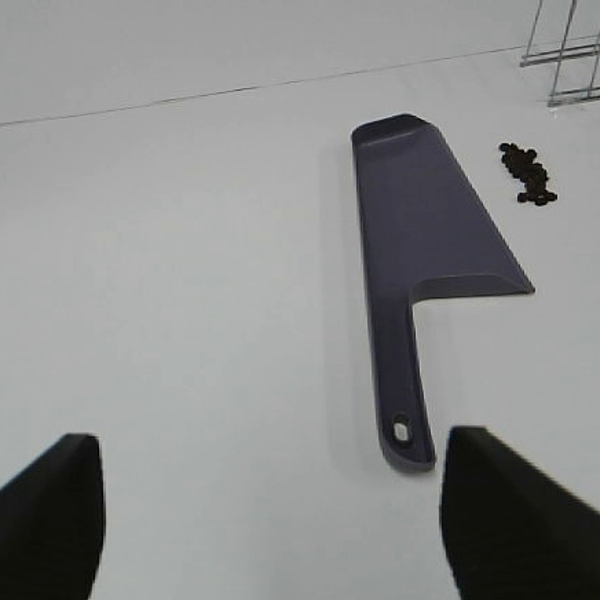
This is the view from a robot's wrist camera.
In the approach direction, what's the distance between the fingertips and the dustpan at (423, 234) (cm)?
37.7 cm ahead.
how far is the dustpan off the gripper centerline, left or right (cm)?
Best guess: 11.8 cm to the right.
